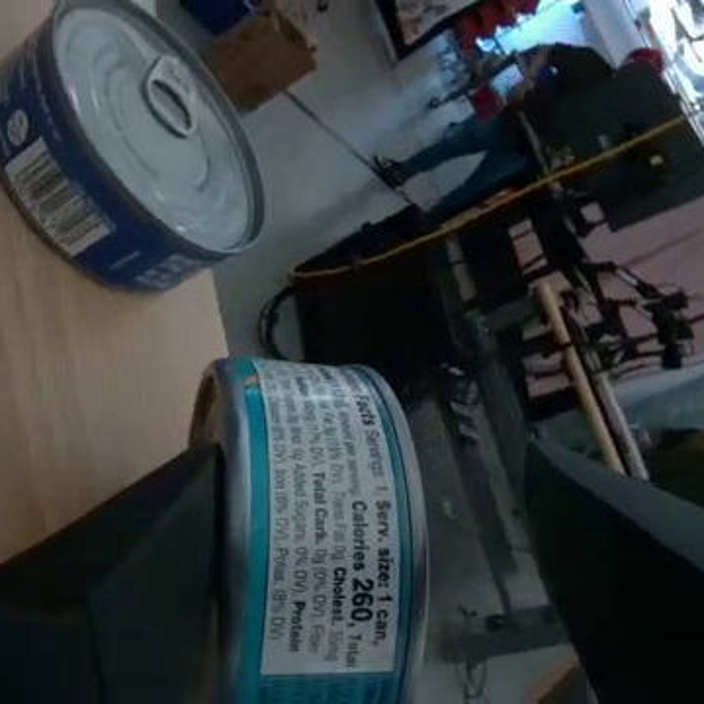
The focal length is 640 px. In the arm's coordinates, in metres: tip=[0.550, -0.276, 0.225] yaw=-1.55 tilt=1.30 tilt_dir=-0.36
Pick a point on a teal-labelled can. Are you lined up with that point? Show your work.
Teal-labelled can: pixel (325, 528)
Where the gripper would land, going straight down: (370, 465)
Offset right in the image: about -0.009 m
Offset up in the image: about -0.016 m
Image right, in the arm's axes = (cos(yaw), sin(yaw)) = (cos(-1.55), sin(-1.55)) = (0.021, -1.000)
Image up, in the arm's axes = (-sin(yaw), cos(yaw)) = (1.000, 0.021)
Move = offset right * image right + offset up * image up = -0.009 * (0.021, -1.000) + (-0.016) * (1.000, 0.021) = (-0.016, 0.009) m
New position = tip + move = (0.550, -0.276) + (-0.016, 0.009) = (0.534, -0.267) m
Distance to move = sqrt((-0.016)^2 + 0.009^2) = 0.018 m
Lined up (within 0.02 m)? 0.018 < 0.02, so yes
